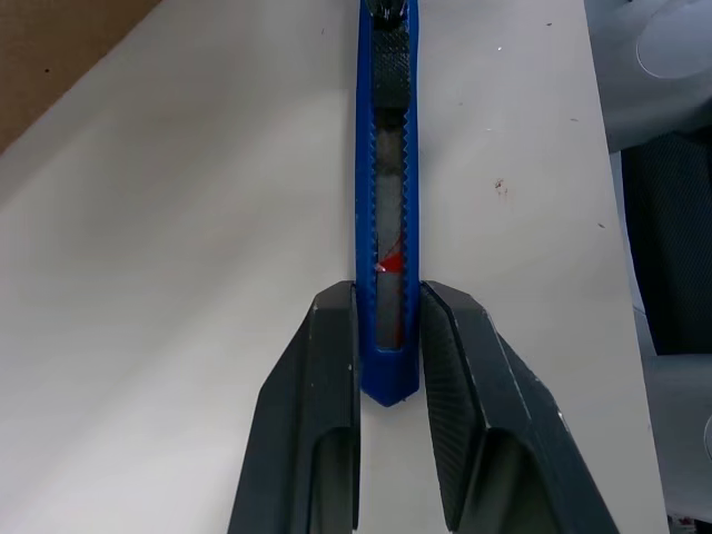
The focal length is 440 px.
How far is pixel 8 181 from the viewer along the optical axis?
0.11 m

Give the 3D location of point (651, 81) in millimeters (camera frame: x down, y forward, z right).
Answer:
(-123, 284, 194)

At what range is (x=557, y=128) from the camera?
0.371 ft

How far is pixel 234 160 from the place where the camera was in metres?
0.11

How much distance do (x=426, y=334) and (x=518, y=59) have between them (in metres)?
0.08

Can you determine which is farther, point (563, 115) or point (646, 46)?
point (646, 46)

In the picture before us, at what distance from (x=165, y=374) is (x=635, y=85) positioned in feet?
1.10

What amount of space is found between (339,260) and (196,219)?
1.52 inches

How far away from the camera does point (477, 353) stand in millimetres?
69

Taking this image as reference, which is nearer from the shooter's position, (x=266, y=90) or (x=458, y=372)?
(x=458, y=372)

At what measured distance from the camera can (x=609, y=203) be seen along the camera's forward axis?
110mm

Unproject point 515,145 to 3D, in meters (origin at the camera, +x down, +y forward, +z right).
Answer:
(-0.031, 0.111, 0.041)

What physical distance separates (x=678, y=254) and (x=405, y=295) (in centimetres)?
29.9

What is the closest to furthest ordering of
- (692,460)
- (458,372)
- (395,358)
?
(458,372)
(395,358)
(692,460)

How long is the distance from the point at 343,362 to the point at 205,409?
2.04 inches

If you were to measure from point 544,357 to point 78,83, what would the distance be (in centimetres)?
13.9

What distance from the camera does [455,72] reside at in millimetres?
112

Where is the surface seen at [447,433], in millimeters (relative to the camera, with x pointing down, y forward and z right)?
(27, 71, 15)

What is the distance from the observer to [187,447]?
10.2 centimetres

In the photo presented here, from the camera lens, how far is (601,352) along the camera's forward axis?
0.336 feet

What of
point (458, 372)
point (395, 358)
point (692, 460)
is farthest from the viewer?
point (692, 460)

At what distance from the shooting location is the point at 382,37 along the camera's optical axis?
108 mm
